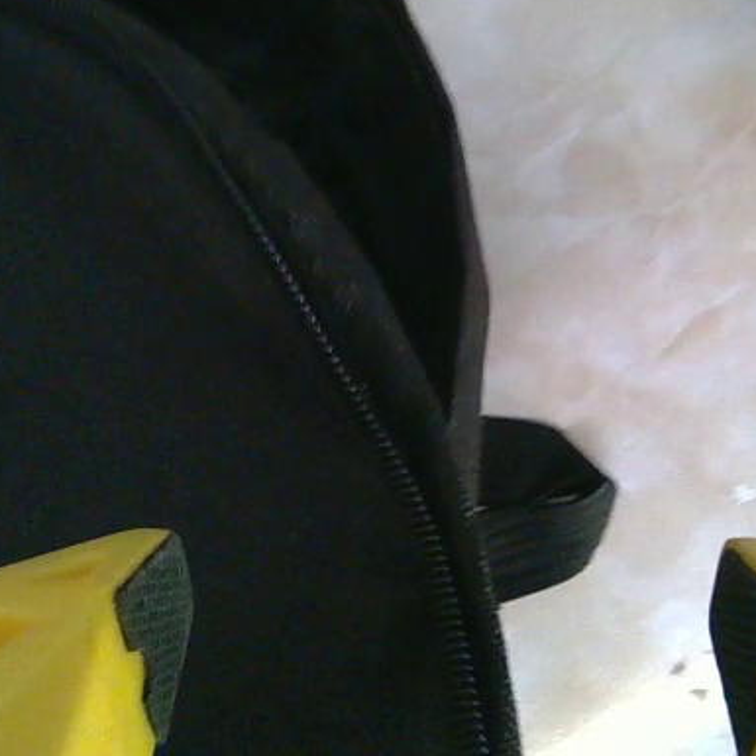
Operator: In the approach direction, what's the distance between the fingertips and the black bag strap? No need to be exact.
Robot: around 91mm
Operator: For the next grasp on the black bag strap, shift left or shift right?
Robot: right
